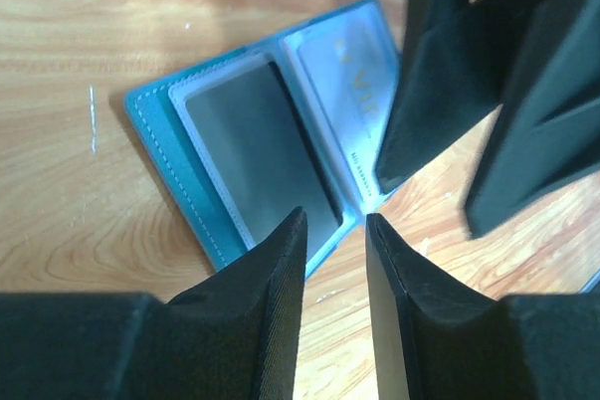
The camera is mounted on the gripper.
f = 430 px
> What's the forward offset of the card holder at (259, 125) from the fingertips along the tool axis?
Close to 4 centimetres.
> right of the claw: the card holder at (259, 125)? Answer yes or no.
No
